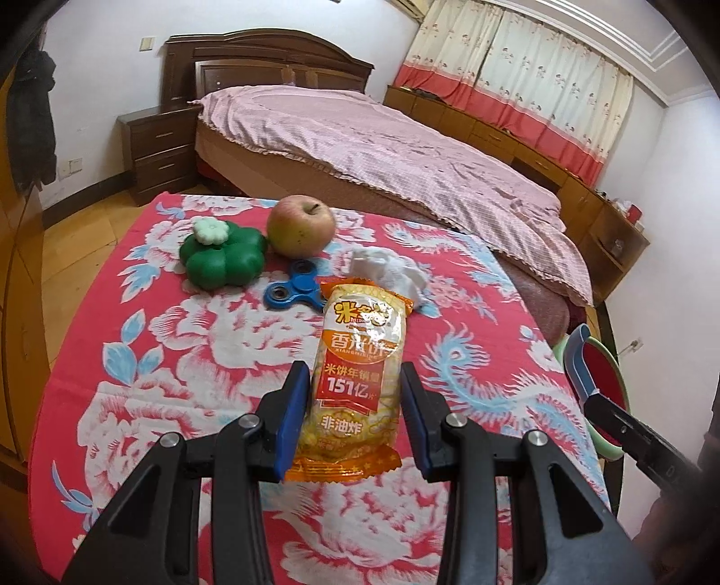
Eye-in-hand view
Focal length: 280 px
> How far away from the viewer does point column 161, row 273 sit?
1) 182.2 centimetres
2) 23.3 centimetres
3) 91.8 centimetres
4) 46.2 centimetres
2
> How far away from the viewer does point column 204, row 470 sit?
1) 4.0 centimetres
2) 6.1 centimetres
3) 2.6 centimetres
2
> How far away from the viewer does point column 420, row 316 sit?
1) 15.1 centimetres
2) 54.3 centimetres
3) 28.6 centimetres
3
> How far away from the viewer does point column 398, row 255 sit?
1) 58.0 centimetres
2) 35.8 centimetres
2
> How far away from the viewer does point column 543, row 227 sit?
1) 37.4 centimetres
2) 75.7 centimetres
2
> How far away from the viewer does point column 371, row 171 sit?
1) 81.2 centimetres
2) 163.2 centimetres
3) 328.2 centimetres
1
